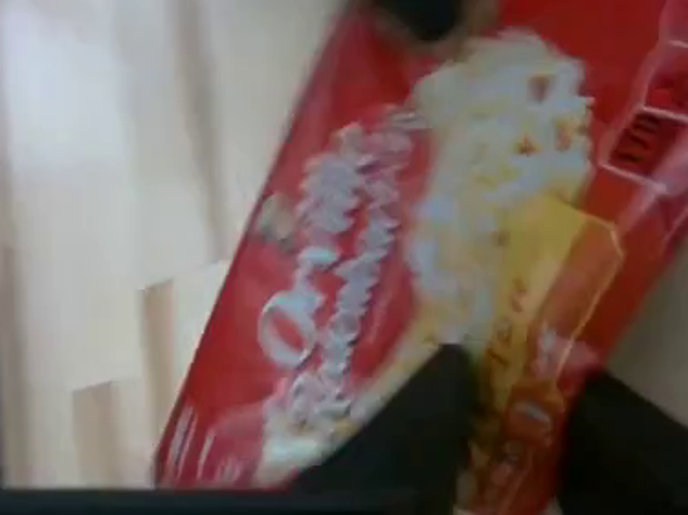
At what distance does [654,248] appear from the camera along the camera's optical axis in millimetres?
87

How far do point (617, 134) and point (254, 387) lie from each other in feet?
0.320

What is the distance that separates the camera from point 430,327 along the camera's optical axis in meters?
0.115

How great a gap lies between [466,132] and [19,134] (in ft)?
0.631

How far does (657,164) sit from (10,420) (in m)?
0.228

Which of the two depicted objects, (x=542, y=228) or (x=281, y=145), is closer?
(x=542, y=228)

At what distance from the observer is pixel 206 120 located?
17.5 centimetres

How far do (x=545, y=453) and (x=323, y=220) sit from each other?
0.070 m

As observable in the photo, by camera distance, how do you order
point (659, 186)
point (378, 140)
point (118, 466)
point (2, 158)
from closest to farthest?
point (659, 186), point (378, 140), point (118, 466), point (2, 158)

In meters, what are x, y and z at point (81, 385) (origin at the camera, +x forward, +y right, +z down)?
(0.201, -0.081, 0.041)

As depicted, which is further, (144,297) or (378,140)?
(144,297)

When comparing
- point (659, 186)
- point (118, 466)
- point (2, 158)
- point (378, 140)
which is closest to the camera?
point (659, 186)

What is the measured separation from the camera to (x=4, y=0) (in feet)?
0.859

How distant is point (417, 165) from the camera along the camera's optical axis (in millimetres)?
122

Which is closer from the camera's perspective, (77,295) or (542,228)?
(542,228)

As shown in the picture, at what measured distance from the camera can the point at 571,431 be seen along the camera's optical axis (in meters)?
0.086

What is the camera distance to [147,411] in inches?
6.99

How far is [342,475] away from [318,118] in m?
0.097

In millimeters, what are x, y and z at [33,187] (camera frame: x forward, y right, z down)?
(233, -109, -25)

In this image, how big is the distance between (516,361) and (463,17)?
71mm

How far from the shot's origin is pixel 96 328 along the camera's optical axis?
0.200m

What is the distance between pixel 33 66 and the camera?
0.796 ft

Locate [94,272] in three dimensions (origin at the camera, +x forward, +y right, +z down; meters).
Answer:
(0.204, -0.078, 0.005)
